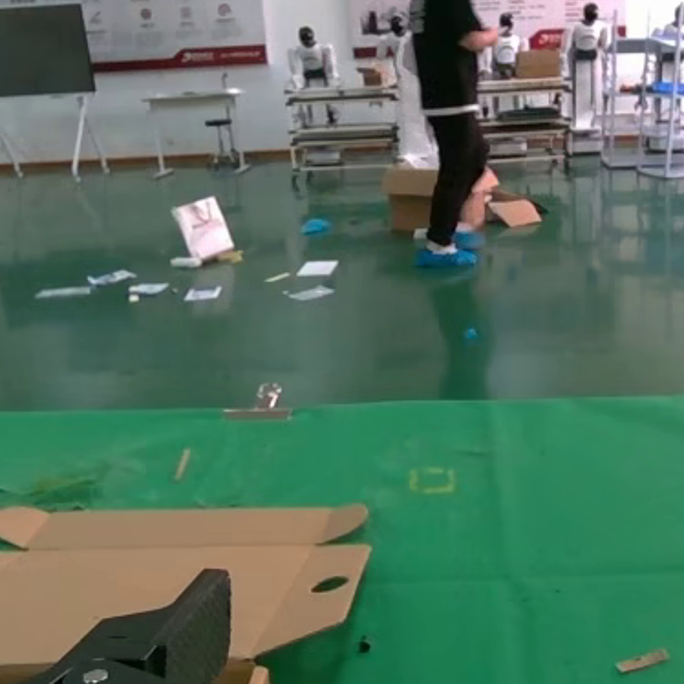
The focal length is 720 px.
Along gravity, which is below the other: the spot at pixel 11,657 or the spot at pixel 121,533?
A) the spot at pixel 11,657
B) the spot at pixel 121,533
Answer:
B) the spot at pixel 121,533
